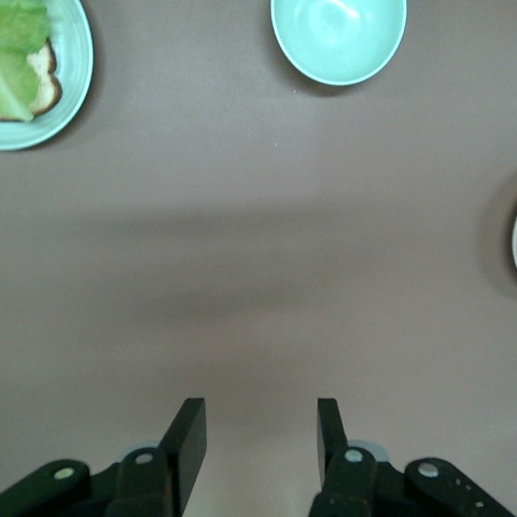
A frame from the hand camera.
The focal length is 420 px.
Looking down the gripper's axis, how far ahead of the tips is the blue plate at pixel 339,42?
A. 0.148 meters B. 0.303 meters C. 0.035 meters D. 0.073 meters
B
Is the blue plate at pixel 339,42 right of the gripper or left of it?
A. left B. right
B
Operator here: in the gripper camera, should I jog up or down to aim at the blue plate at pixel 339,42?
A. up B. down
A
